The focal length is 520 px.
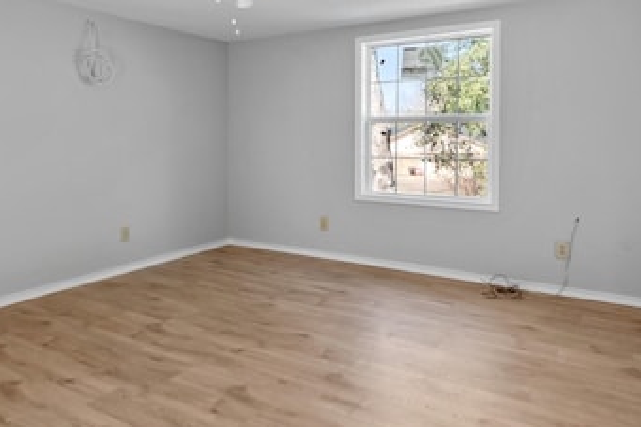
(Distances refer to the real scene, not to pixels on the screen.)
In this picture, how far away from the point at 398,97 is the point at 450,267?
5.14 ft

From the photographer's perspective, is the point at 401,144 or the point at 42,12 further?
the point at 401,144

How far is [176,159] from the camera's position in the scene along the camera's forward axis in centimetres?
500

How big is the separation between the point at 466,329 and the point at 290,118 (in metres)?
2.72

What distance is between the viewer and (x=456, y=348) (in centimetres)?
317

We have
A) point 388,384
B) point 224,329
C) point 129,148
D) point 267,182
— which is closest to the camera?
point 388,384

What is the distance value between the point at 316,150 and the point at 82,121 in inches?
87.4

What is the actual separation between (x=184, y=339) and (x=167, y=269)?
164 centimetres

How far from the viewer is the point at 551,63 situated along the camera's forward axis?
4.13 m

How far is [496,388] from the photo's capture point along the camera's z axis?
8.90ft

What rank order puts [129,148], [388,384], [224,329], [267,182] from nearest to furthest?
[388,384] → [224,329] → [129,148] → [267,182]

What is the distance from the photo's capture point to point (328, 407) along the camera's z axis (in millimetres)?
2437

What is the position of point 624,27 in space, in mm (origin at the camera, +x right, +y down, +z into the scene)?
(2116, -1337, 3881)

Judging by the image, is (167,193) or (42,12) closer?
(42,12)

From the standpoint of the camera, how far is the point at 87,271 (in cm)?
422

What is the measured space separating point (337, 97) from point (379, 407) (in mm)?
3192

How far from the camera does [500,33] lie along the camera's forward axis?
423cm

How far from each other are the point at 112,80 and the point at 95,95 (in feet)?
0.72

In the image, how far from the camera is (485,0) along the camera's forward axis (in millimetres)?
4012

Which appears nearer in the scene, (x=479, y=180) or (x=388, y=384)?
(x=388, y=384)

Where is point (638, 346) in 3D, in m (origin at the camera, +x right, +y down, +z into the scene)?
(1.76, 0.73, 3.31)

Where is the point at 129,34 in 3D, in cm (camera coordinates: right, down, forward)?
(-170, -159, 432)

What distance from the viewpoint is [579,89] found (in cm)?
408
